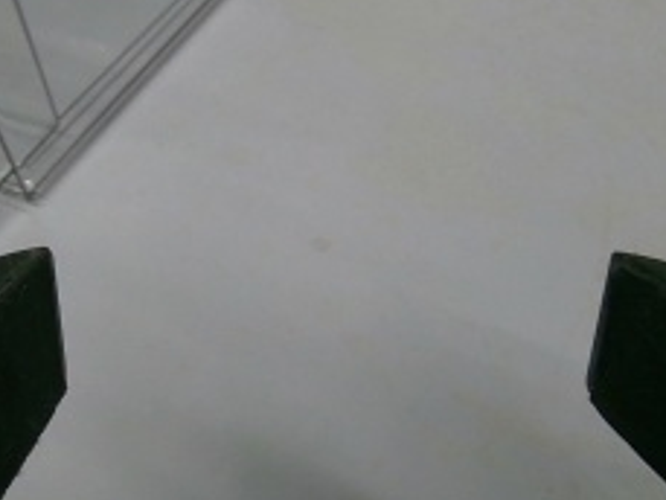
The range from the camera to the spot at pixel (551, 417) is 154 mm.
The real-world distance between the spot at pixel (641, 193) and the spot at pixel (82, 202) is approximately 168 mm.
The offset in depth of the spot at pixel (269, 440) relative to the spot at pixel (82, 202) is -38 mm.
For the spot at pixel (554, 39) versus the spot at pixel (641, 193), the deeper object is the spot at pixel (554, 39).
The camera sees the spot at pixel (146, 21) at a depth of 242 mm.
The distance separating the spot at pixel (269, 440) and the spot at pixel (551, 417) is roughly 67 mm.
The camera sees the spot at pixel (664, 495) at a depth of 144 mm.
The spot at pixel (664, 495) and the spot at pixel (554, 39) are 168 mm apart.
